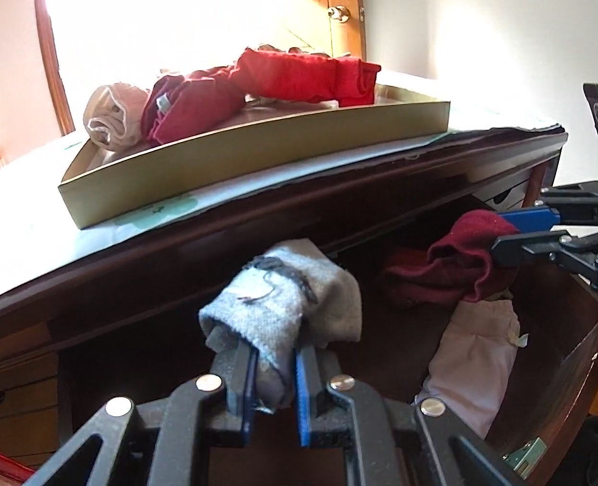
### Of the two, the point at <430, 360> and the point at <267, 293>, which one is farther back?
For the point at <430, 360> versus the point at <267, 293>, the deeper object is the point at <430, 360>.

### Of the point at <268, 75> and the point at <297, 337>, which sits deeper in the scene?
Between the point at <297, 337> and the point at <268, 75>, the one that lies farther from the camera is the point at <268, 75>.

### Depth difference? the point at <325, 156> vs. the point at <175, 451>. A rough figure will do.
Relative to the point at <175, 451>, the point at <325, 156> is further back by 13 cm.

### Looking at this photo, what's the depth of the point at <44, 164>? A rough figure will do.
The image puts the point at <44, 164> at a depth of 29 cm.

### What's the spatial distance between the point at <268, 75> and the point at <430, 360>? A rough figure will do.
Straight-line distance, the point at <268, 75> to the point at <430, 360>: 31 cm.

